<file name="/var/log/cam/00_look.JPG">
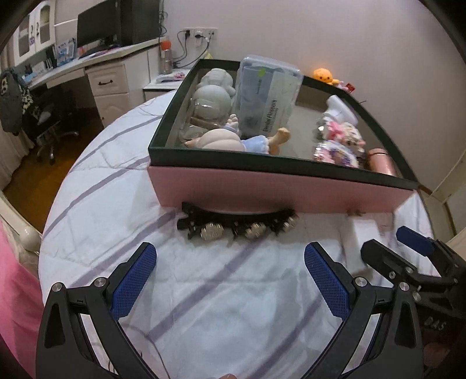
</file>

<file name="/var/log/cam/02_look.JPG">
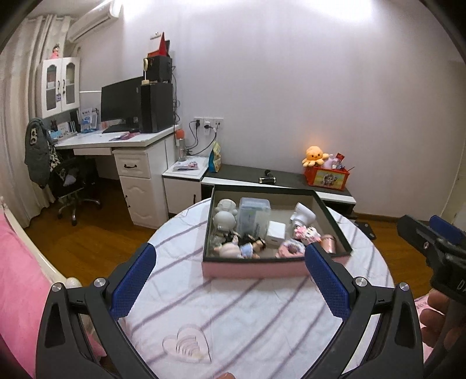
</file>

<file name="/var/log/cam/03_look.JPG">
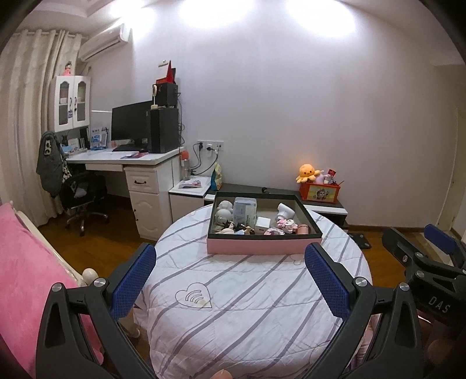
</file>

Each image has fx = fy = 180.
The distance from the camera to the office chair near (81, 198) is 130 centimeters.
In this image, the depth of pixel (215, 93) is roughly 139 centimeters.
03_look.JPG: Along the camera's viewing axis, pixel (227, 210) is 51 centimeters out.
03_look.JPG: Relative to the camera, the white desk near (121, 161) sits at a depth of 119 centimeters.
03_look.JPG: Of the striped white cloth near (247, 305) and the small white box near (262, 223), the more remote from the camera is the small white box.
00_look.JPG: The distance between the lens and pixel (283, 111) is 16 centimeters.
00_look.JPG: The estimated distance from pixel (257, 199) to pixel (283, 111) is 10 centimeters.
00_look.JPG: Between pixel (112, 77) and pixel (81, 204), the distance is 96 centimeters.
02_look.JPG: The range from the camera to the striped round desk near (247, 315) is 23 centimeters.
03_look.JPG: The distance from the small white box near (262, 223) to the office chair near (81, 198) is 171 centimeters.
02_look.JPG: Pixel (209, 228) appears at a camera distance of 33 centimeters.
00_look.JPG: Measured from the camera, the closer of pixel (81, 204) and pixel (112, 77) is pixel (81, 204).
